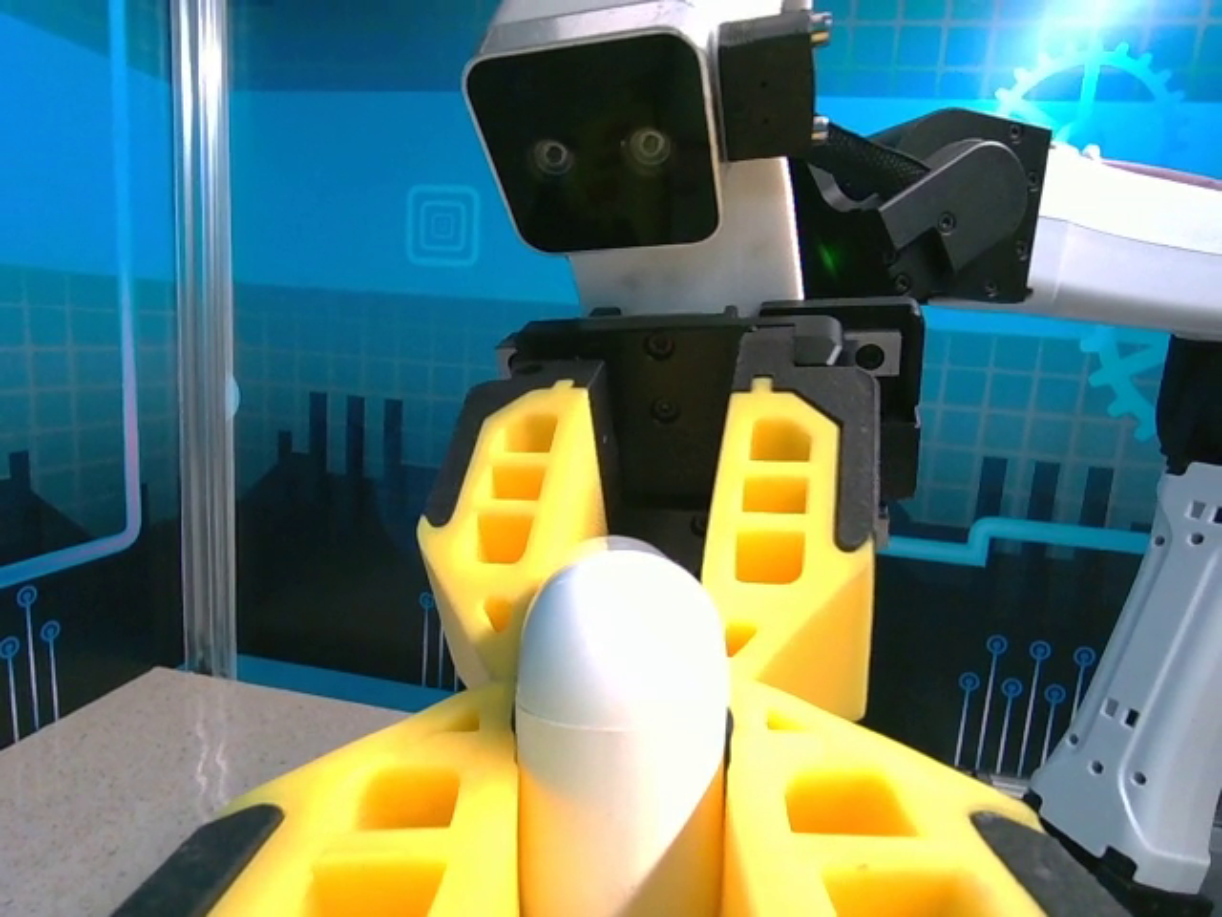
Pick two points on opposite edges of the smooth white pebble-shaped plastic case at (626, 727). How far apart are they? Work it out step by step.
True size ≈ 2.0 cm
Edge pixels: (514, 727), (728, 727)
Size in pixels = 728 − 514 = 214 px
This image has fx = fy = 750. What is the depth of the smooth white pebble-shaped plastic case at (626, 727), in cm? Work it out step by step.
Depth = focal length × true size ÷ size in pixels = 750 × 2.0 ÷ 214 = 7.0 cm
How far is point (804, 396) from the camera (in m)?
0.13
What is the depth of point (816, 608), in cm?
10.5
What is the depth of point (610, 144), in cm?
13.4
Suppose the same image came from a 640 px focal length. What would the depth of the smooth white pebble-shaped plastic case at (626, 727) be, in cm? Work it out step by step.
Depth = focal length × true size ÷ size in pixels = 640 × 2.0 ÷ 214 = 6.0 cm
